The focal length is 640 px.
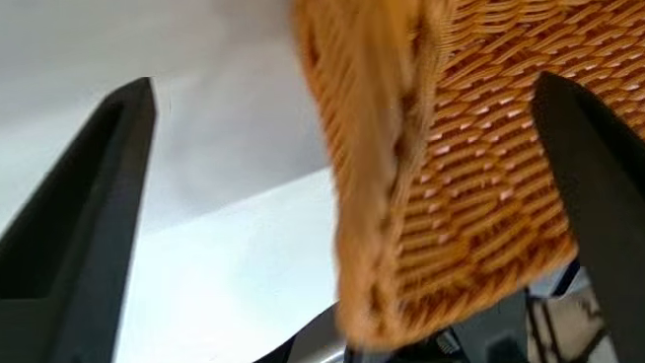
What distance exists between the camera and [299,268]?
32.2 centimetres

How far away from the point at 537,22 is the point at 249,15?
121 mm

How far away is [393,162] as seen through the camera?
134mm

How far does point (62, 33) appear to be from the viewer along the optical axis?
0.170 metres

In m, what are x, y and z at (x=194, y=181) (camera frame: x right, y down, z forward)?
(-0.048, 0.000, 0.239)

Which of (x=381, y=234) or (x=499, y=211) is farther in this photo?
(x=499, y=211)

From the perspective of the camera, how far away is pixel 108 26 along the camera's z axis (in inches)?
6.89

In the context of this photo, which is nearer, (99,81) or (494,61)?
(99,81)

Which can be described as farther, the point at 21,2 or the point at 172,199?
the point at 172,199

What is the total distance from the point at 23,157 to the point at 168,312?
0.120 m

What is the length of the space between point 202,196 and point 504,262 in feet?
0.376

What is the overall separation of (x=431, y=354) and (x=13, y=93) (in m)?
0.439

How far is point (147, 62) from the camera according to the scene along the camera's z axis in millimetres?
191

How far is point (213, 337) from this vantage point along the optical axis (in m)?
0.325

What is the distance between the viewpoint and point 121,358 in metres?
0.297

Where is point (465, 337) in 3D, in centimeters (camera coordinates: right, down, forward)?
(11.2, 12.1, 51.3)

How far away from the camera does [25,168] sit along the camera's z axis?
19.5 centimetres

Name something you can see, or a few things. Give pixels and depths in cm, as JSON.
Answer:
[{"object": "orange-tan basket", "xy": [552, 7], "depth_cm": 24.8}]
